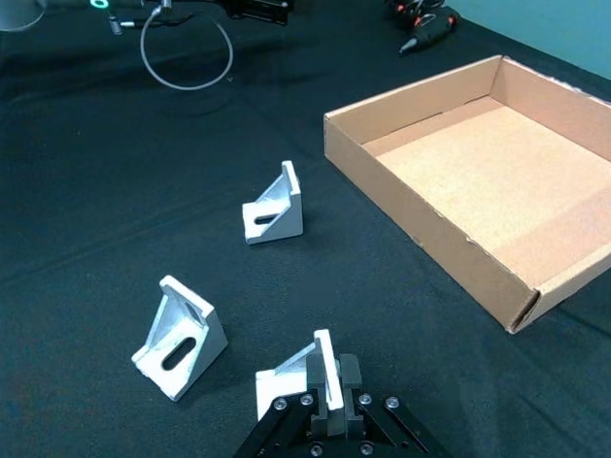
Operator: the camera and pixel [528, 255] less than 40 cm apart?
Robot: yes
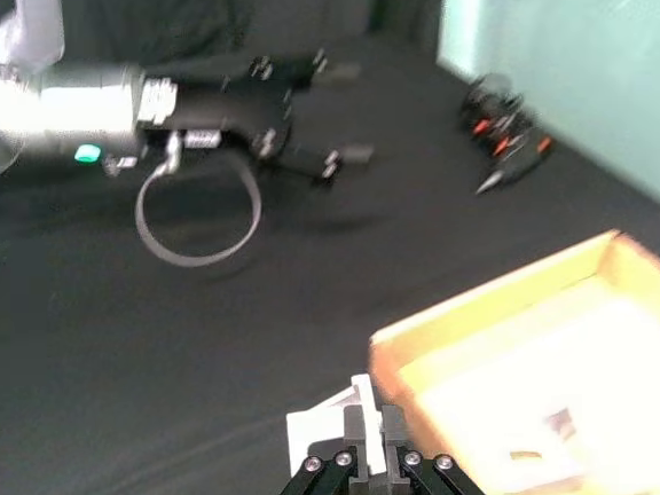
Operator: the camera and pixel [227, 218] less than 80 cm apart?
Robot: yes
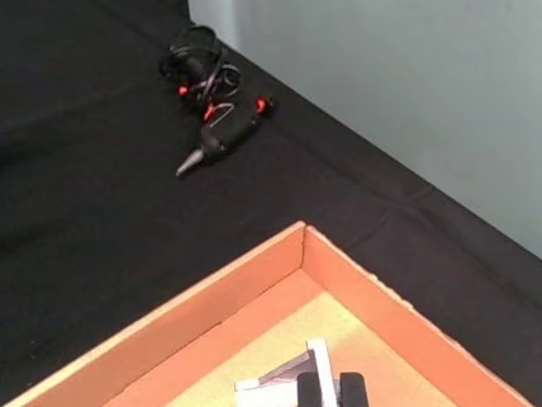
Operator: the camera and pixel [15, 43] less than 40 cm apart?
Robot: no
